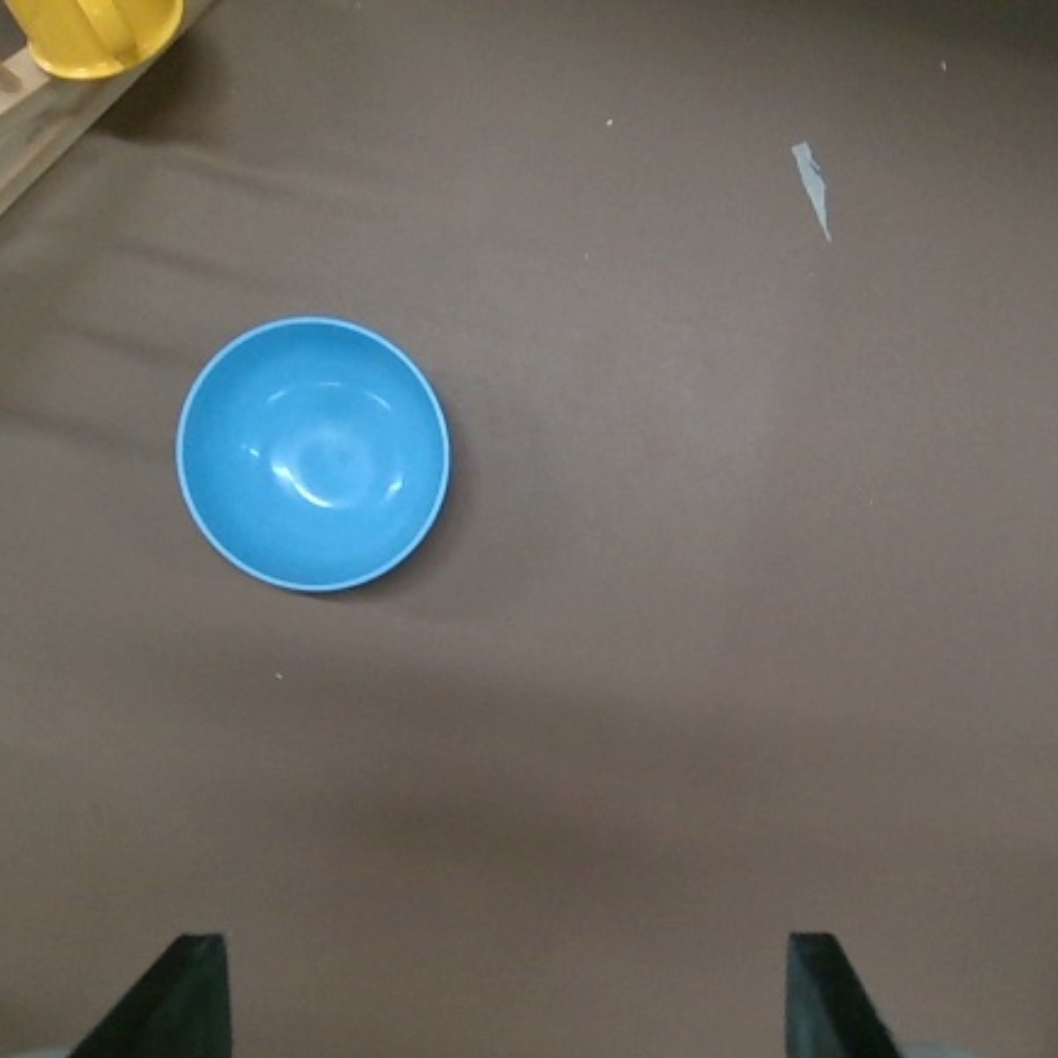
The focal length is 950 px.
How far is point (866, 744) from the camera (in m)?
0.54
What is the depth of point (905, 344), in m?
0.52
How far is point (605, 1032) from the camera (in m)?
0.55
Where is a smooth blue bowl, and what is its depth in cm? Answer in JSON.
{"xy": [310, 427], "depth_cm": 49.9}
